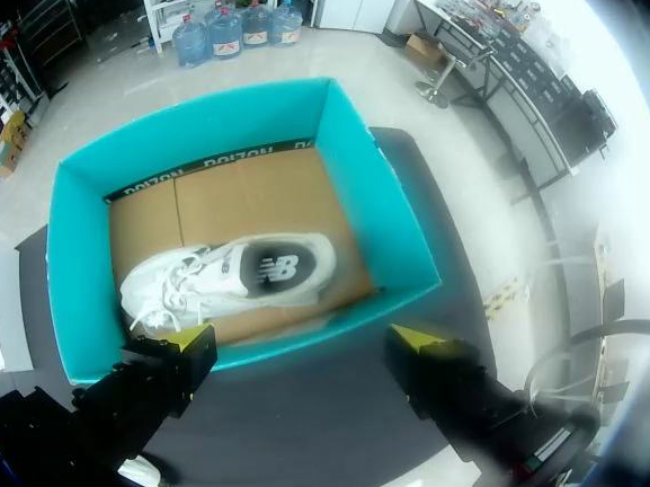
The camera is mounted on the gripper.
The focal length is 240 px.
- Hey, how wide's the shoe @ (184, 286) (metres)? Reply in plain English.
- The shoe @ (184, 286) is roughly 0.070 metres across.
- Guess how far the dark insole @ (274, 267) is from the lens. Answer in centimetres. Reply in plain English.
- Relative to the camera, the dark insole @ (274, 267) sits at a depth of 29.3 centimetres.
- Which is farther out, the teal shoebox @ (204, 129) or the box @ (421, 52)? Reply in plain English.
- Of the teal shoebox @ (204, 129) and the box @ (421, 52), the more distant from the viewpoint is the box.
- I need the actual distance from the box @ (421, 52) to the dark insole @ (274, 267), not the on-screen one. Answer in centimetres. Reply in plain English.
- In the real scene, the box @ (421, 52) and the dark insole @ (274, 267) are separated by 279.3 centimetres, point to point.
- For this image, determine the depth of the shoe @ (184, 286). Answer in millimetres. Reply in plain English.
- Along the camera's viewing axis, the shoe @ (184, 286) is 234 millimetres out.
